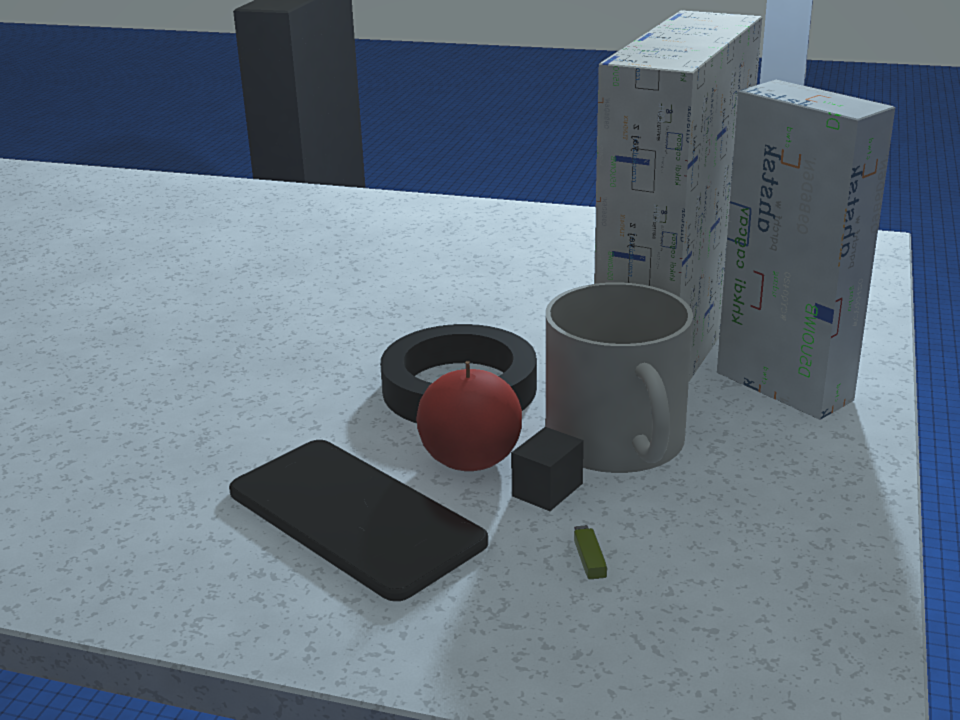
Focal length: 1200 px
camera range to the plug near (590, 552)	65.8 centimeters
estimated 3D distance, the mug near (619, 376) to the plug near (590, 552)	11.1 centimeters
distance from camera to the box near (672, 159)	73.6 centimeters
distance camera to the block near (547, 468)	69.4 centimeters
nearer to lens (the spot at pixel (759, 380) / the mug near (619, 376))	the mug near (619, 376)
